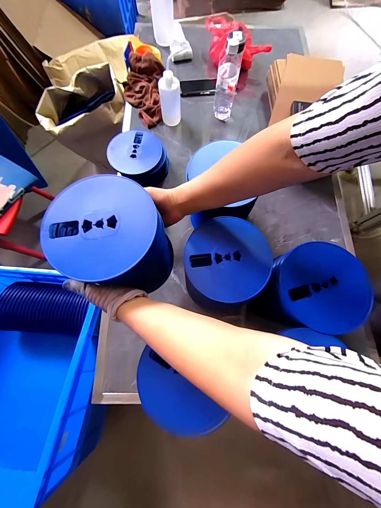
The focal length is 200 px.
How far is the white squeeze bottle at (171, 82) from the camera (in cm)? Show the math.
Opposite edges: (173, 51), (169, 126)
True size: about 26.4 cm
Size in pixels = sqrt((173 - 169)^2 + (126 - 51)^2) = 75 px
Depth = focal length * true size / size in pixels = 200 * 26.4 / 75 = 70.4 cm
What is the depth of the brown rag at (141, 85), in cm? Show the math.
Opposite edges: (151, 53), (148, 128)
True size: about 29.5 cm
Size in pixels = sqrt((151 - 148)^2 + (128 - 53)^2) = 75 px
Depth = focal length * true size / size in pixels = 200 * 29.5 / 75 = 78.7 cm
